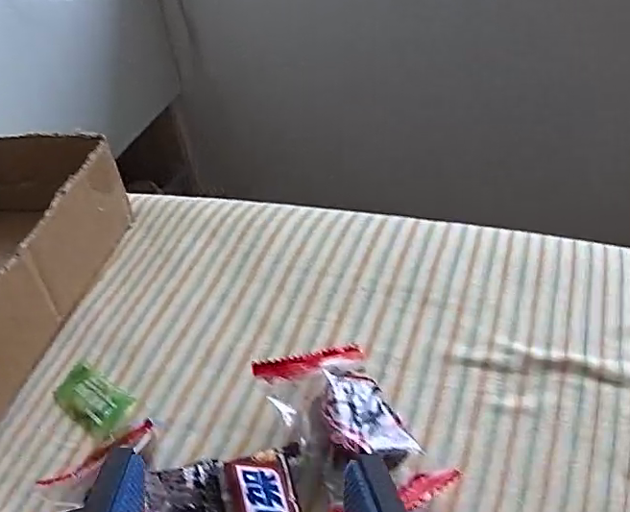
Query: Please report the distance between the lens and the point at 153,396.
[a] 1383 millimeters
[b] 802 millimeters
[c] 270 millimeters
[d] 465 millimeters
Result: [c] 270 millimeters
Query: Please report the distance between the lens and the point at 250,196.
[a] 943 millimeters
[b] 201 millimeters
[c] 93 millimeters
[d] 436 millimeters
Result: [a] 943 millimeters
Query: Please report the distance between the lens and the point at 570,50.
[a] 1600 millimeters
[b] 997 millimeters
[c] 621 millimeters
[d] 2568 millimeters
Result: [c] 621 millimeters
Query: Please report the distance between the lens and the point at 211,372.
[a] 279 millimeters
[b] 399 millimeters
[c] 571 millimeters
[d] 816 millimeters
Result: [a] 279 millimeters
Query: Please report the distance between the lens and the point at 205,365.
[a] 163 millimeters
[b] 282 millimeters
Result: [b] 282 millimeters
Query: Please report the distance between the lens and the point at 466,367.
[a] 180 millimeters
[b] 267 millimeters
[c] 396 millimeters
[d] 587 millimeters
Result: [b] 267 millimeters
